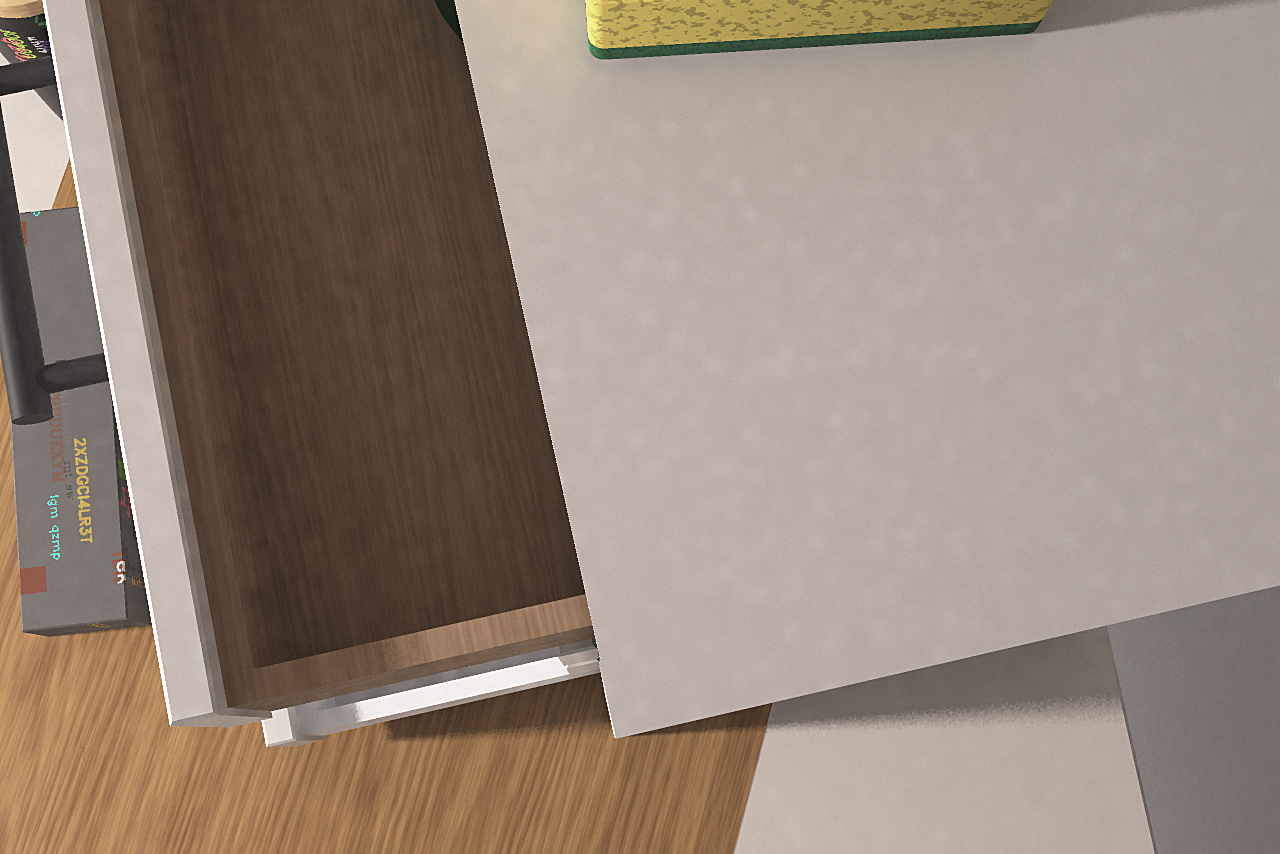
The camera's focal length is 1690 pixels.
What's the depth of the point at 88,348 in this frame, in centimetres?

Roughly 75.1 centimetres.

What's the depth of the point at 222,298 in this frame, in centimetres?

Roughly 49.8 centimetres.

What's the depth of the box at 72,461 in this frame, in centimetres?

Roughly 74.2 centimetres.

